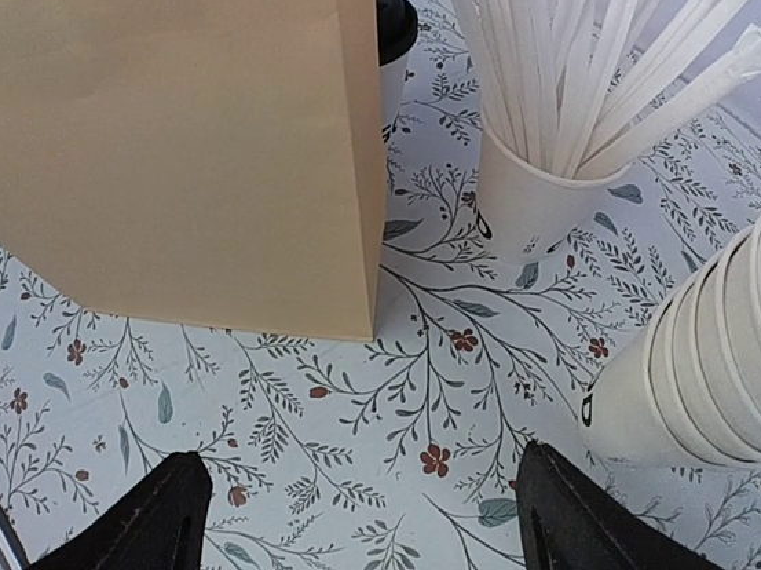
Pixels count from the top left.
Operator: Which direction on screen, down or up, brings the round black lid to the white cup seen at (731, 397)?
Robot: Down.
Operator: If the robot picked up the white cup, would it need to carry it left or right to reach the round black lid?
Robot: Left.
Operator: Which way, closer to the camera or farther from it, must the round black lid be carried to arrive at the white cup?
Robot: Closer.
